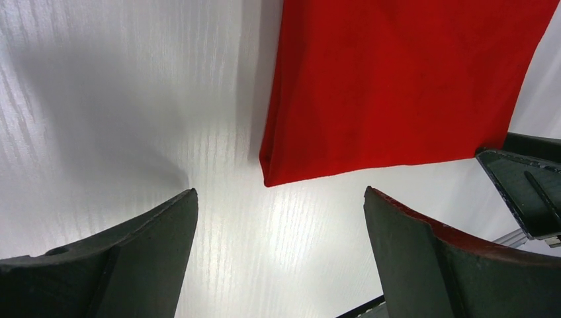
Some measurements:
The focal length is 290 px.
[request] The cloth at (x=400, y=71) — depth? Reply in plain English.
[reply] Along the camera's viewing axis, the cloth at (x=400, y=71) is 0.169 m out.
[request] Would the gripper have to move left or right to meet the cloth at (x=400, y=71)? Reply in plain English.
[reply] Measured against the claw, the cloth at (x=400, y=71) lies right.
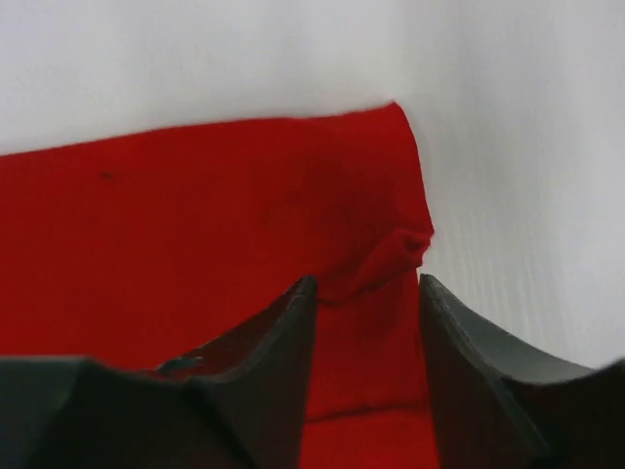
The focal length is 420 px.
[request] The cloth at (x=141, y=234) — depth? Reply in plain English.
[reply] Along the camera's viewing axis, the cloth at (x=141, y=234) is 0.166 m out.
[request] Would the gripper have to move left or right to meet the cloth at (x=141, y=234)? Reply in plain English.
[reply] Measured against the claw, the cloth at (x=141, y=234) lies left.
